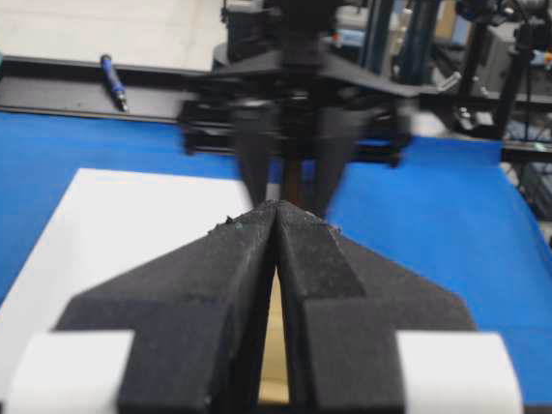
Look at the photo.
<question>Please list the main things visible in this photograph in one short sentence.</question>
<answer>The view shows dark gripper fingers, a blurred black mechanism, a white sheet, a blue surface, a pen and a dark rail.</answer>
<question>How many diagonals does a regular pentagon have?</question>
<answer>Five diagonals</answer>
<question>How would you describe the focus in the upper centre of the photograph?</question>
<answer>Noticeably blurred</answer>
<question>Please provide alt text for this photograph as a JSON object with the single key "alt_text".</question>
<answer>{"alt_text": "Dark gripper fingers reach over a blue work surface with a white sheet, while a blurred black mechanism appears behind them."}</answer>
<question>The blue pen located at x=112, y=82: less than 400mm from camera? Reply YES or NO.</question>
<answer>NO</answer>
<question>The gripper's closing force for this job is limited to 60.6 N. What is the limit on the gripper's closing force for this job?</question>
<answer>60.6 N</answer>
